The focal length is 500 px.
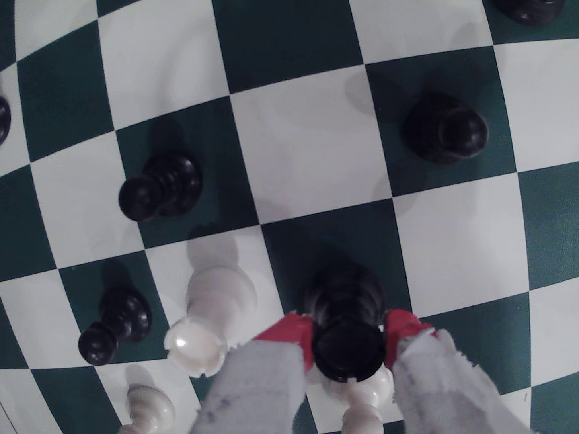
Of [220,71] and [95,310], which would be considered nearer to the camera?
[220,71]

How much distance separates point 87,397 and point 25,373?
3.3 centimetres

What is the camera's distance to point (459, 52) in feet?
0.40

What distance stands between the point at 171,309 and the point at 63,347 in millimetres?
52

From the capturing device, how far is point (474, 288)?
0.14 meters

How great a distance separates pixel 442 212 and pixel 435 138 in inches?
1.13

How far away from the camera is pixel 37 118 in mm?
139

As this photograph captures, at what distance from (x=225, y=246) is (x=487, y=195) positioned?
7.6 centimetres

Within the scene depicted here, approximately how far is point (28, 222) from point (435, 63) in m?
0.14

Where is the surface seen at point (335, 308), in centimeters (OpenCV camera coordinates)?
(1.1, 2.1, 11.4)

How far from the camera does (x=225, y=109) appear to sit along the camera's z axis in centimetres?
13.3

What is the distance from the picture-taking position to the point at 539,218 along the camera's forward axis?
5.15 inches

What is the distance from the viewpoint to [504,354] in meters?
0.14

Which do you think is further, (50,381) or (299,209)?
(50,381)

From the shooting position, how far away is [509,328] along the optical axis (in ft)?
0.46

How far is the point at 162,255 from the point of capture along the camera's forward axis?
0.475 ft

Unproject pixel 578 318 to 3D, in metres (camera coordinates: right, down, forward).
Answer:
(0.094, 0.033, 0.137)

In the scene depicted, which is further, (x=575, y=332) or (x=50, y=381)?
(x=50, y=381)

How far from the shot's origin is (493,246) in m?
0.13

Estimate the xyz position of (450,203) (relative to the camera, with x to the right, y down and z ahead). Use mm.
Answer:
(45, -4, 133)

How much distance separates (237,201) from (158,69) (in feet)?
0.15
